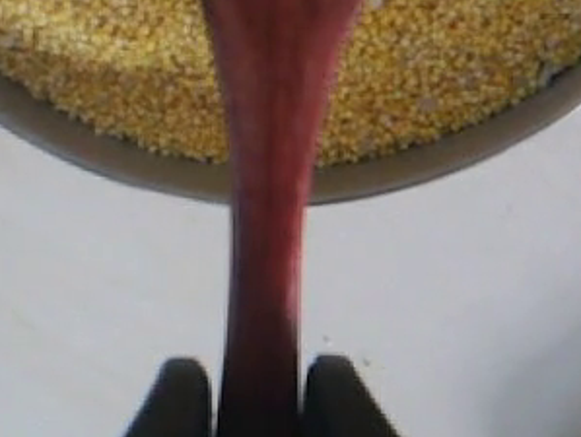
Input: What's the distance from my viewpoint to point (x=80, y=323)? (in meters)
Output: Approximately 0.255 m.
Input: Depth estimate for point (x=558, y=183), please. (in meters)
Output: 0.232 m from the camera.
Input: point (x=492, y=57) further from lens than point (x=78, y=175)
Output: No
